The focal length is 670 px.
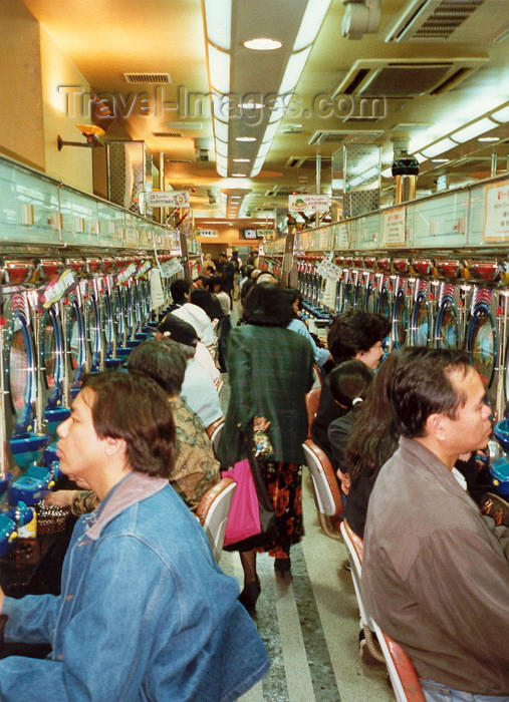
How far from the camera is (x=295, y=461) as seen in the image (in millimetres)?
3605

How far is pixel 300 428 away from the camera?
3.63 metres

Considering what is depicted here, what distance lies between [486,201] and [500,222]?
0.24 metres

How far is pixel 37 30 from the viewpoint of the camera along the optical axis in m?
5.38

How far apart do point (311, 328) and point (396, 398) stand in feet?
22.0

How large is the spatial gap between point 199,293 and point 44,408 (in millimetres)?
4004

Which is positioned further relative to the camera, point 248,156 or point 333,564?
point 248,156

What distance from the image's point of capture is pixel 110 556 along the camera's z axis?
4.13ft

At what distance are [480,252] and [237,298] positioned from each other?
23624 mm

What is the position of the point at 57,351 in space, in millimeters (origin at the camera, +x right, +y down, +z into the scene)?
(-1213, 3, 4117)

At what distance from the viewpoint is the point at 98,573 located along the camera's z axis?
1.26 meters

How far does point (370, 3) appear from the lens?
13.1 feet

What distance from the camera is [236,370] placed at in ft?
11.7

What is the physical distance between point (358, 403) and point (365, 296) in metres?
3.68

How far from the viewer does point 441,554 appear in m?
1.58

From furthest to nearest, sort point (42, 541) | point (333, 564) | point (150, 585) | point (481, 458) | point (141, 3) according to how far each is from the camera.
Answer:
point (141, 3) > point (333, 564) > point (481, 458) > point (42, 541) > point (150, 585)

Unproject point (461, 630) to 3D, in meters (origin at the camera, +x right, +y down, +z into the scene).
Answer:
(0.49, 0.66, 1.58)

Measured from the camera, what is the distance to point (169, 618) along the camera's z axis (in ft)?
4.23

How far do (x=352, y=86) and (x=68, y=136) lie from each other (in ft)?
9.56

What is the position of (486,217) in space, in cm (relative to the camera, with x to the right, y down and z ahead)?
(109, -63, 315)

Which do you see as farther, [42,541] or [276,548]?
[276,548]

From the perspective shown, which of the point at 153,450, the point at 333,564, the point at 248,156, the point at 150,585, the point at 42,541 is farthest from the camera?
the point at 248,156

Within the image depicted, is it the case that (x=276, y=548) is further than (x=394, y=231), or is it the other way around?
(x=394, y=231)
